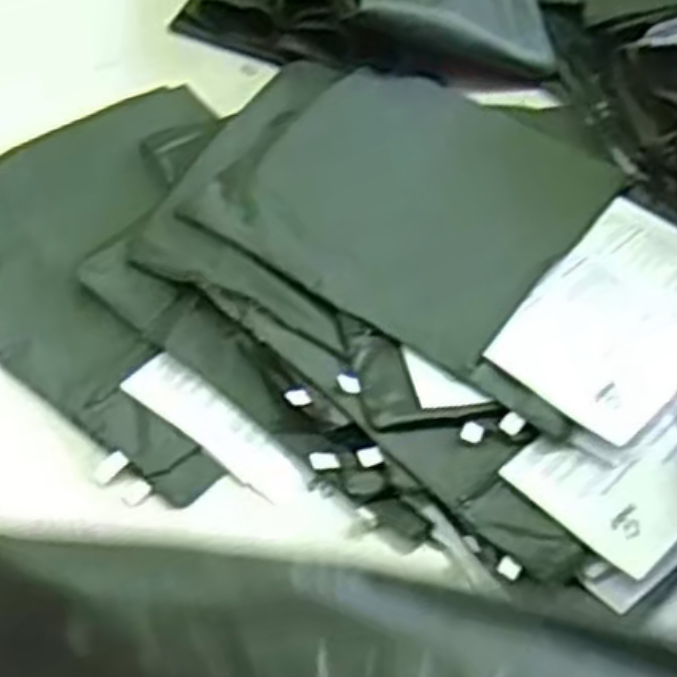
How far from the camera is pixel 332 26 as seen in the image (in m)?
0.865

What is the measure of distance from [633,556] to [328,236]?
28.8 centimetres

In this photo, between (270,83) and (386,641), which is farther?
(270,83)

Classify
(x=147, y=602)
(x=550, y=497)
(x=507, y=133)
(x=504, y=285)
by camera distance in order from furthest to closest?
(x=507, y=133) > (x=504, y=285) > (x=550, y=497) > (x=147, y=602)

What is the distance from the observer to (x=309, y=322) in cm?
68.1

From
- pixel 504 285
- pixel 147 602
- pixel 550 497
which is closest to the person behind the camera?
pixel 147 602

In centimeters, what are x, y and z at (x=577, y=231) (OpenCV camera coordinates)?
(17.0, -7.6, 77.3)

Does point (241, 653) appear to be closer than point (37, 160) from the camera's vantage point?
Yes

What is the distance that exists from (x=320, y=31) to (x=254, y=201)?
202 mm

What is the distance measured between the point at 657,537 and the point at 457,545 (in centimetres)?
11.6

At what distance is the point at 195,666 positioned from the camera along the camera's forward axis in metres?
0.165

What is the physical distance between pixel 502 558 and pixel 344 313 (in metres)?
0.187

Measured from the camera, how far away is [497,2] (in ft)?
2.972

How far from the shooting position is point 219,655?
0.542 feet

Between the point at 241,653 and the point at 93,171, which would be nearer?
the point at 241,653

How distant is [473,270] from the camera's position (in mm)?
733

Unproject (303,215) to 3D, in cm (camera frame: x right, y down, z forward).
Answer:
(-2.5, -8.6, 74.3)

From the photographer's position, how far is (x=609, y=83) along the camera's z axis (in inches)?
36.48

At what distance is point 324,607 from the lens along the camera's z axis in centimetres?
17.0

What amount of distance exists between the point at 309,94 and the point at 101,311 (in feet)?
0.895

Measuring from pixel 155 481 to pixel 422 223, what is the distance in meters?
0.274

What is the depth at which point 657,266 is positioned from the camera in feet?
2.488

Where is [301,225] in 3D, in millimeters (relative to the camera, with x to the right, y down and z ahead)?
(-26, -79, 737)
